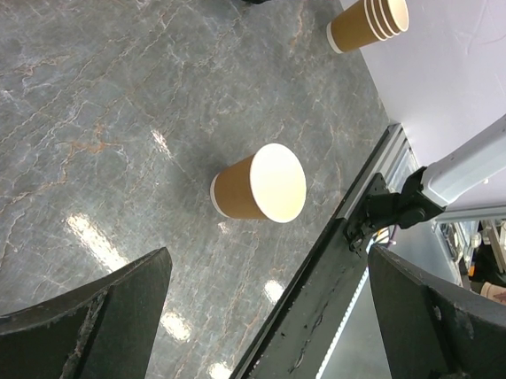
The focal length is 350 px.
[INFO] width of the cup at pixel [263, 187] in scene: 7.8 centimetres.
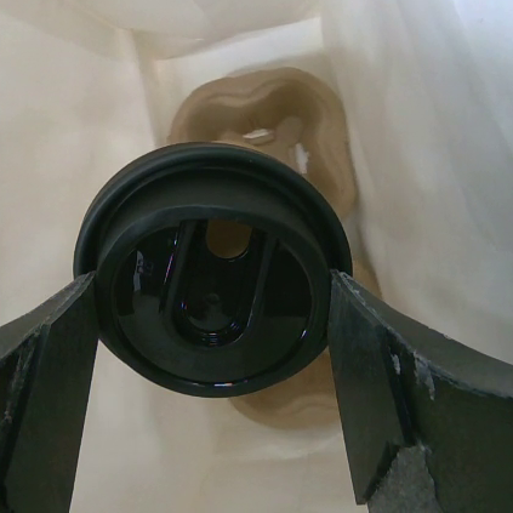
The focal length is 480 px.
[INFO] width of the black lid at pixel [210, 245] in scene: 7.8 centimetres.
